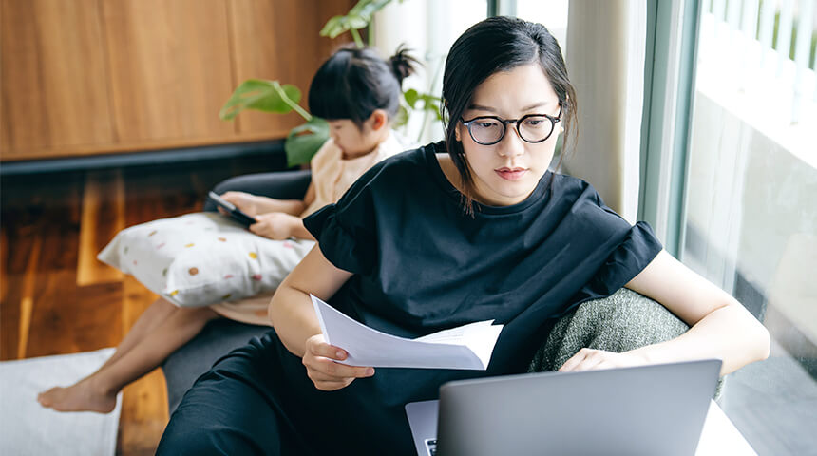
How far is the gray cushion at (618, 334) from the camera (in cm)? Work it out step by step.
Edge pixels: (528, 369), (689, 326)
Physical size ≈ 25.2 cm
Size in pixels = √((689 - 528)² + (369 - 326)²) = 167 px
Focal length ≈ 780 px
Depth = focal length · physical size / size in pixels = 780 · 25.2 / 167 = 117.7 cm
